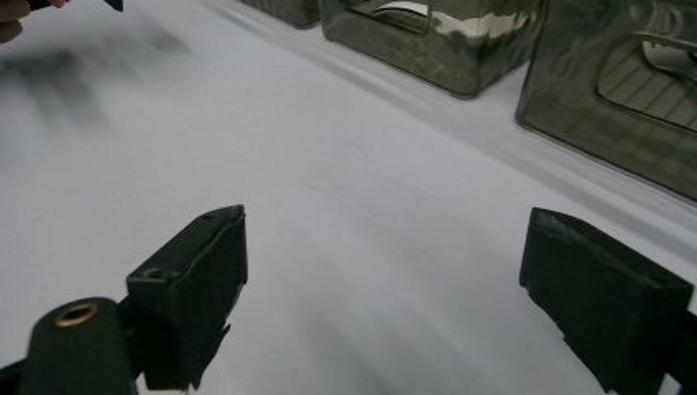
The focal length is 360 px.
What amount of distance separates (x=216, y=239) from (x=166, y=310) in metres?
0.018

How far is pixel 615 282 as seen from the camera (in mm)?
67

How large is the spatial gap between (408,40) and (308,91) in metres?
0.075

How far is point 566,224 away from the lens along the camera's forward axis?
82 millimetres

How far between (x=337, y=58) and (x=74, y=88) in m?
0.221

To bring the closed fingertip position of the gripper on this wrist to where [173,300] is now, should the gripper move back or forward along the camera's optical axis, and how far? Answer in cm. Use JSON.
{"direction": "back", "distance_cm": 5.2}

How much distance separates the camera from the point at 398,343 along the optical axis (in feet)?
0.432

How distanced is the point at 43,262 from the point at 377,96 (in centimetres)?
20.5

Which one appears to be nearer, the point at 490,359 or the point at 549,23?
the point at 490,359

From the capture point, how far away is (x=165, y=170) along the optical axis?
211mm

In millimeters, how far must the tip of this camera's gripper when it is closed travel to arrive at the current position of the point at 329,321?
53

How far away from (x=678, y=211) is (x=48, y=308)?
0.280m

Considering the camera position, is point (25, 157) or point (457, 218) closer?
point (457, 218)

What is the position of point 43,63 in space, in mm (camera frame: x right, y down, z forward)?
(-286, -126, 333)

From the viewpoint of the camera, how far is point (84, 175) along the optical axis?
217 millimetres

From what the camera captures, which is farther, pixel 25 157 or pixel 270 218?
pixel 25 157

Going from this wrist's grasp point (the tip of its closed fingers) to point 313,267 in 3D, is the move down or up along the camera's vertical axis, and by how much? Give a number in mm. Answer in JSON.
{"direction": "down", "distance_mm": 24}

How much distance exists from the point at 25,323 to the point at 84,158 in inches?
4.51

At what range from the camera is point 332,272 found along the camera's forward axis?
154 mm

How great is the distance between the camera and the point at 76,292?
0.161m

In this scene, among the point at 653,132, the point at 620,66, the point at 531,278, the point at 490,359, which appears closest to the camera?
the point at 531,278

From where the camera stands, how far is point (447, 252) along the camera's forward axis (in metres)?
0.154

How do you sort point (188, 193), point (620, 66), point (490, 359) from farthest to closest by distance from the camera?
1. point (620, 66)
2. point (188, 193)
3. point (490, 359)

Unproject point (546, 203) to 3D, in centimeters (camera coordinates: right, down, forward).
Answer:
(9.2, 0.3, 16.5)

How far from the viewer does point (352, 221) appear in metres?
0.171

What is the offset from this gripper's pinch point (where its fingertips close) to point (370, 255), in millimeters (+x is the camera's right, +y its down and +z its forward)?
(1, 19, 45)

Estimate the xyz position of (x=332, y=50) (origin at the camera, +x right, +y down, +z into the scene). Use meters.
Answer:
(-0.012, -0.117, 0.285)
